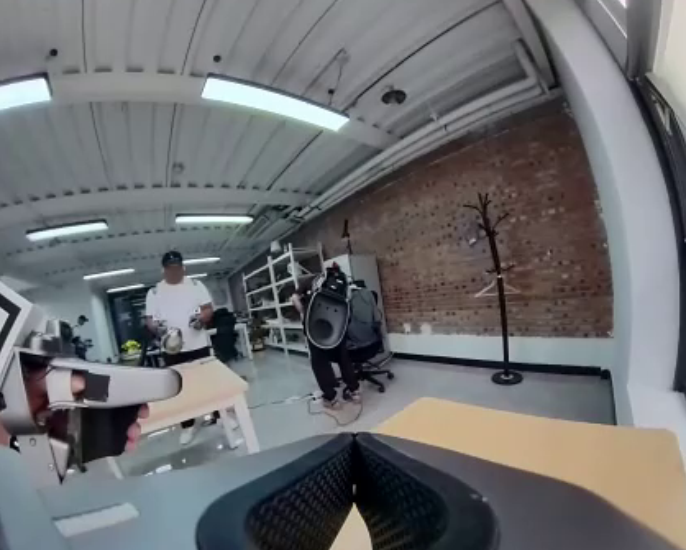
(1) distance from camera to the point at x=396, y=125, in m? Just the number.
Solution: 2.761
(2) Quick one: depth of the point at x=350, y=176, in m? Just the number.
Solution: 3.179
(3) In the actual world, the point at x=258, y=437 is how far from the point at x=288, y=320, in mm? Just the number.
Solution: 3105
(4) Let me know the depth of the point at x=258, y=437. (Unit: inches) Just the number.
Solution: 67.7
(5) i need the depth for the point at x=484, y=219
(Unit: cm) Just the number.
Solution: 203.6
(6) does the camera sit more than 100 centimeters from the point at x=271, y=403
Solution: yes
